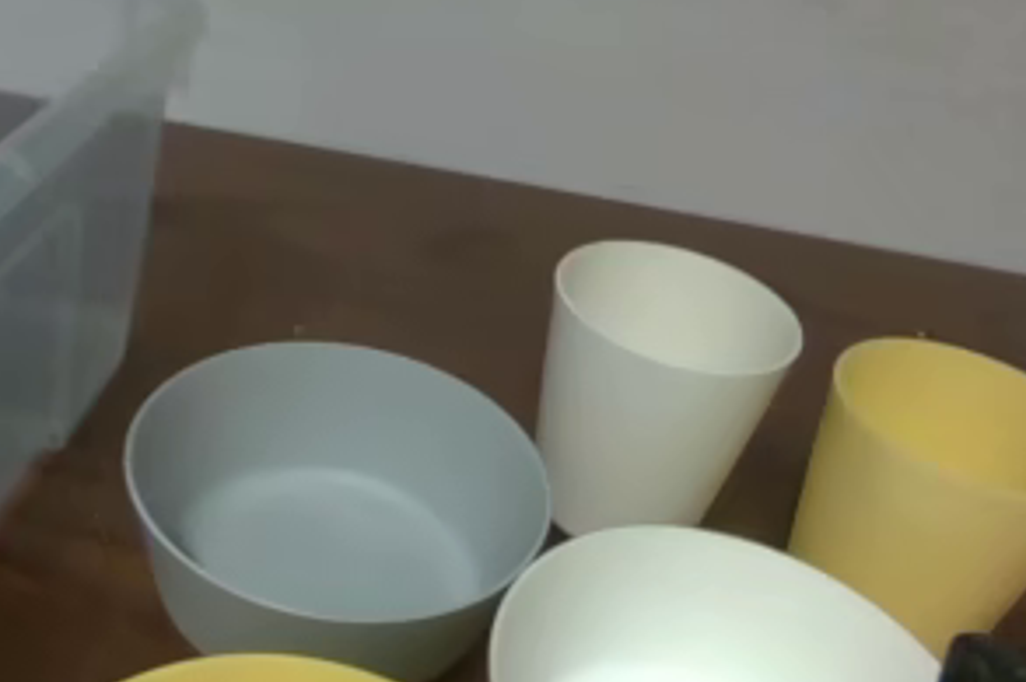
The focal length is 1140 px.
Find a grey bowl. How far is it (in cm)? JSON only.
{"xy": [334, 477], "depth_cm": 38.0}
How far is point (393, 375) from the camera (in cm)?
36.9
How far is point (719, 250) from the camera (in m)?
0.59
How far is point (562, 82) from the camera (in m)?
0.59
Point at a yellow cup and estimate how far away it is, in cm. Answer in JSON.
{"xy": [943, 522], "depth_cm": 29.8}
